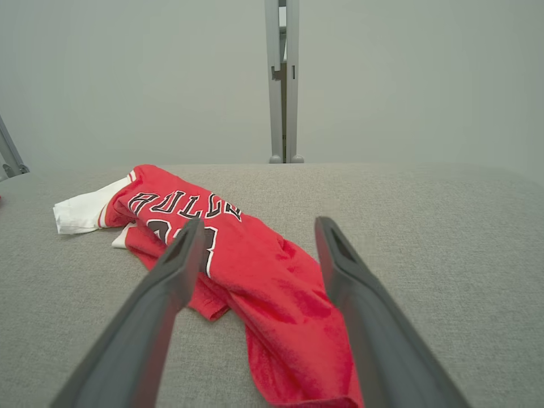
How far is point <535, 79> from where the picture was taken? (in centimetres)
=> 73.8 cm
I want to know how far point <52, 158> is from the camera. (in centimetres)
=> 98.0 cm
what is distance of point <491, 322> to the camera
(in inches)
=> 9.4 in
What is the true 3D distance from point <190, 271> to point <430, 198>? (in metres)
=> 0.397 m
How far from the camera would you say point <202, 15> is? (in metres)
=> 0.729 m
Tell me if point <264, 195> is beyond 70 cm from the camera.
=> no
